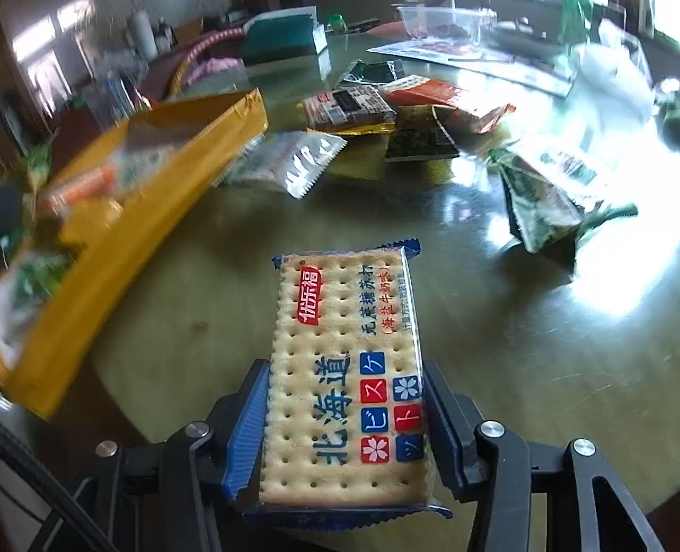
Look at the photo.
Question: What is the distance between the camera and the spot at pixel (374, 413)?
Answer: about 0.099 m

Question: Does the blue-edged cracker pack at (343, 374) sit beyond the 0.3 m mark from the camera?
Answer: no

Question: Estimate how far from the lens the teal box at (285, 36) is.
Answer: about 0.447 m

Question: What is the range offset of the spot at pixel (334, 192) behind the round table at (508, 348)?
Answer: about 0.099 m

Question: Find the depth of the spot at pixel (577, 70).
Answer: about 0.367 m

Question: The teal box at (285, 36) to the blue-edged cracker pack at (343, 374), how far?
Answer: about 0.570 m

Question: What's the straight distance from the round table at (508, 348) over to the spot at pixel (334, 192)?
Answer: about 0.171 m

